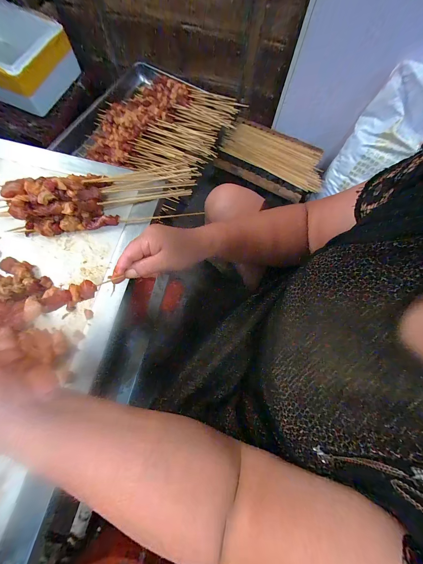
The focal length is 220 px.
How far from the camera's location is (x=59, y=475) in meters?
0.18

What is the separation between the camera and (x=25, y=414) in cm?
18.0

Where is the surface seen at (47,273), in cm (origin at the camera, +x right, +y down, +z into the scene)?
(-24.6, -1.3, 32.8)

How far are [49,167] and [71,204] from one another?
133 mm

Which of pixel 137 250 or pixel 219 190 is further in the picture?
pixel 219 190

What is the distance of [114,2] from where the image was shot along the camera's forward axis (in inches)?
24.50

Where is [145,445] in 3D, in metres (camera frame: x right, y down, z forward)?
(-0.061, 0.151, 0.201)

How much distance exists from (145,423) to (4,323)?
174mm

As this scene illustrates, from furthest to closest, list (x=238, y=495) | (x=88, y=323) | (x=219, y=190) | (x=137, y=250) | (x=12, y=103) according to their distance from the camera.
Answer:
(x=12, y=103), (x=219, y=190), (x=88, y=323), (x=137, y=250), (x=238, y=495)

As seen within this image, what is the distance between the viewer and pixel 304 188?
2.345 feet

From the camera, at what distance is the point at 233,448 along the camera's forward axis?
0.755 ft

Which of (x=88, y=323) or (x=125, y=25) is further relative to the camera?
(x=125, y=25)

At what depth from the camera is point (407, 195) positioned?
217mm

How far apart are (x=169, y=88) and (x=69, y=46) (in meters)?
0.34

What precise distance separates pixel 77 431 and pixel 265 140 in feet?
2.86

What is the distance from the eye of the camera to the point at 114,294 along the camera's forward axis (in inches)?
12.70

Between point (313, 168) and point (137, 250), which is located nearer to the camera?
point (137, 250)

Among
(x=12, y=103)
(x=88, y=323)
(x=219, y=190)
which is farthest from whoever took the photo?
(x=12, y=103)

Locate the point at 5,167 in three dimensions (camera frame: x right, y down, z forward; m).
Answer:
(-0.355, -0.197, 0.376)

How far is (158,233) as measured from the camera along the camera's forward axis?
28.1cm

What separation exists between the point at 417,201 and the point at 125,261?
0.32m

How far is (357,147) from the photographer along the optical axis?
0.66 meters

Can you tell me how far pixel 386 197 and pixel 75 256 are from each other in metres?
0.41
